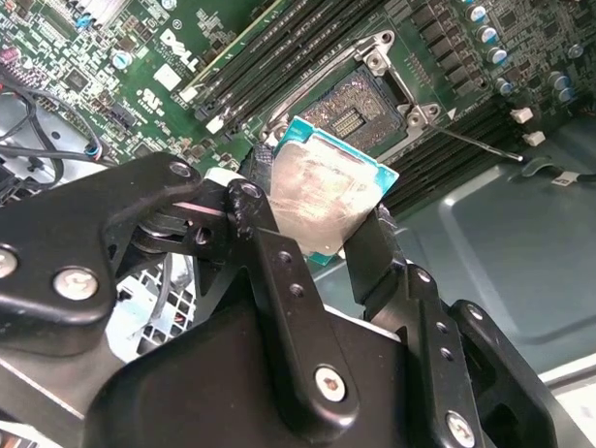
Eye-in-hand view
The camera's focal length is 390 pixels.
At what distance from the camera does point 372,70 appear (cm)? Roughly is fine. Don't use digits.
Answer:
twenty-three centimetres
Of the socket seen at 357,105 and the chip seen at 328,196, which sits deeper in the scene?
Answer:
the socket
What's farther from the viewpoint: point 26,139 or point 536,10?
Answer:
point 26,139
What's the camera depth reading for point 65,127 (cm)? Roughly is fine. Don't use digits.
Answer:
twenty-six centimetres
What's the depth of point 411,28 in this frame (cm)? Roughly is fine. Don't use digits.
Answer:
twenty-two centimetres
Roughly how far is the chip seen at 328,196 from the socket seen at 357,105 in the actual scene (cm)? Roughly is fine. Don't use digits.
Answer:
twelve centimetres
